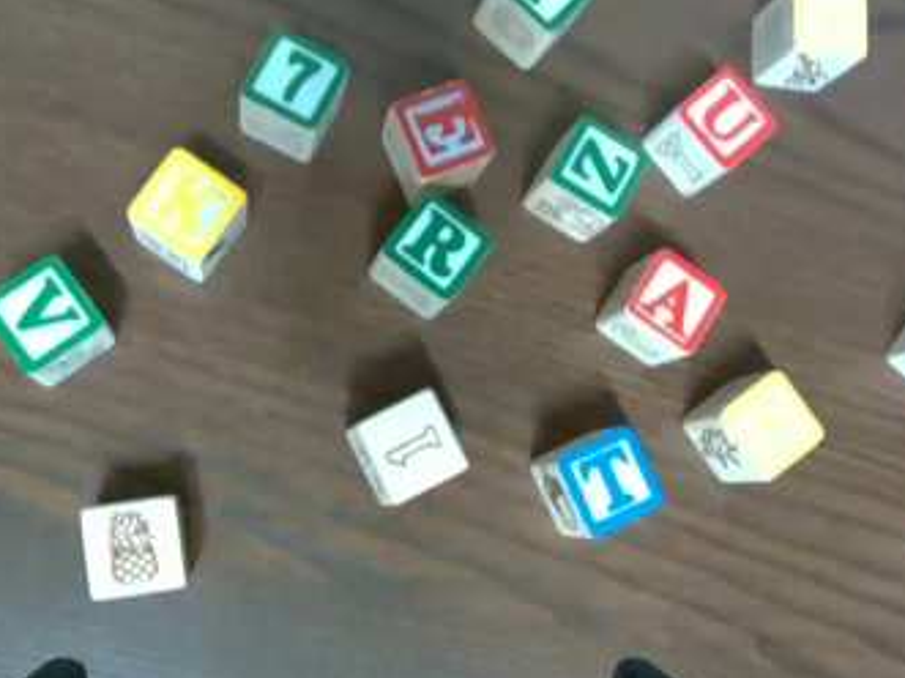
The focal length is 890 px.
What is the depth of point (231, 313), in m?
0.328
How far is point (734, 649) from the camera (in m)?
0.336
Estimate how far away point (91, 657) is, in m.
0.309
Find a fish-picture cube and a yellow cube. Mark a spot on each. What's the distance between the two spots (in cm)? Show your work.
Fish-picture cube: pixel (45, 318), depth ≈ 29.0 cm
Yellow cube: pixel (190, 203), depth ≈ 30.0 cm
Difference in the image plane ≈ 6.1 cm
Depth difference = 30.0 − 29.0 = 1.0 cm
Distance = √(difference in the image plane² + depth difference²) = √(6.1² + 1.0²) = 6.2 cm
